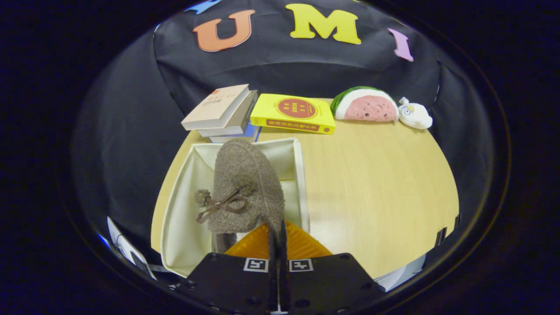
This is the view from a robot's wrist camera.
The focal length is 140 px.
[request] From this vantage point, how far off is point [291, 211]? In metres, please. Tell me briefly.
[reply] Point [291, 211] has a depth from the camera of 0.274 m.
[request] Looking at this photo, what's the depth of point [267, 261]? In metres, please. Tell me briefly.
[reply] Point [267, 261] sits 0.063 m from the camera.
[request] Which one's nearer, point [315, 87] or point [348, 155]? Tell me briefly.
[reply] Between point [315, 87] and point [348, 155], the one that comes first in depth is point [348, 155].
[request] What distance is point [210, 176] from the camera at? In metres, please. Tell me briefly.
[reply] Seen from the camera, point [210, 176] lies at a depth of 0.254 m.
[request] Determine whether point [263, 138] is positioned farther from the camera than point [322, 95].
[reply] no
[request] If I drew a straight line from point [315, 87] to point [210, 176], how long would it be? In metres, please. Tell me briefly.
[reply] The vector from point [315, 87] to point [210, 176] has a length of 0.701 m.
[request] What's the length of the vector from point [291, 211] to point [348, 155]? In metres, please. Tell me briefly.
[reply] The segment joining point [291, 211] and point [348, 155] has a length of 0.241 m.
